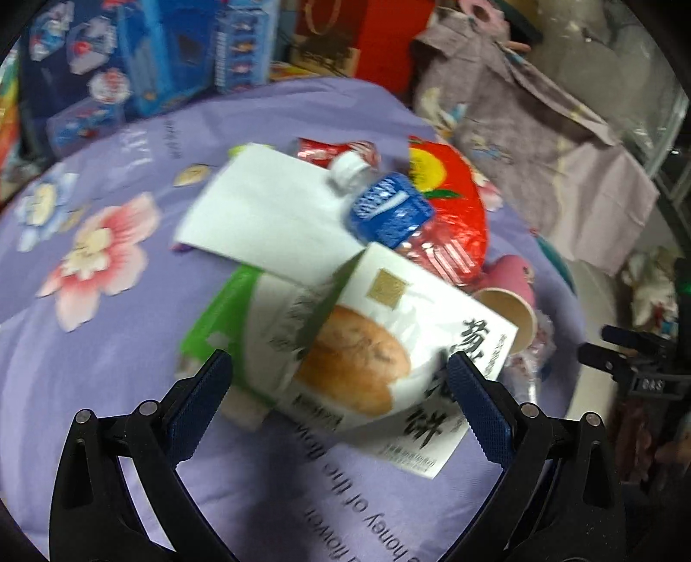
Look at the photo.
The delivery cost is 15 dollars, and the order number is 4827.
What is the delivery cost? 15 dollars.
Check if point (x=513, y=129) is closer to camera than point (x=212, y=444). no
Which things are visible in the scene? The view includes a box with a picture of baked food, a plastic bottle with a blue label, a white sheet-like item, a red packet, a pink cup and a purple floral cloth.
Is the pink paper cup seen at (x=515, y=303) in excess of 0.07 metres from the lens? yes
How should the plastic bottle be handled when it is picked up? It should be gripped gently around its body so that the thin plastic is not crushed.
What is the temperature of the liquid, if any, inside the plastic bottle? The temperature cannot be determined from the photo.
